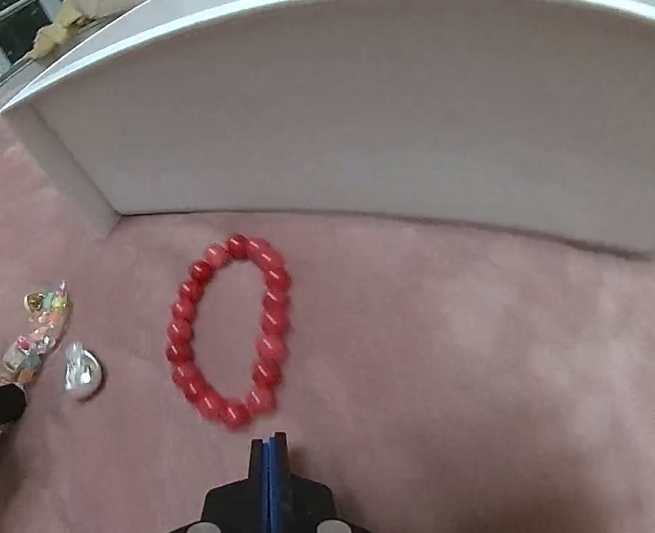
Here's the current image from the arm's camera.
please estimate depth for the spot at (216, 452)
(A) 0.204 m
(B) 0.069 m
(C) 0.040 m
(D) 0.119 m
D
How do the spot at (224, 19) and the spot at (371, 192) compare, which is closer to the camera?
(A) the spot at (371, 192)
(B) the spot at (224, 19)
B
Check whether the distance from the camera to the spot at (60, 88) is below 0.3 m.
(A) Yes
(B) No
A
